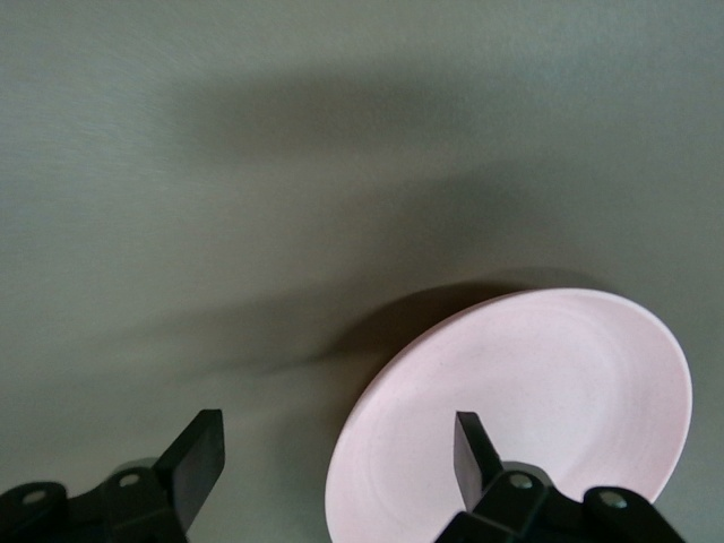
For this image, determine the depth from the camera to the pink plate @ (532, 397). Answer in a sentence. The camera sees the pink plate @ (532, 397) at a depth of 242mm.
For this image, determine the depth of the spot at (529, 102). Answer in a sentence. The camera sees the spot at (529, 102) at a depth of 196mm.
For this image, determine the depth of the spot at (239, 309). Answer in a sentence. The camera sees the spot at (239, 309) at a depth of 201mm.
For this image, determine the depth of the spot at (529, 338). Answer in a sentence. The camera sees the spot at (529, 338) at a depth of 226mm.
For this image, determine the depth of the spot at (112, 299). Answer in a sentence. The camera sees the spot at (112, 299) at a depth of 188mm.
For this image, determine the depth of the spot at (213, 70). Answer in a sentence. The camera sees the spot at (213, 70) at a depth of 167mm.
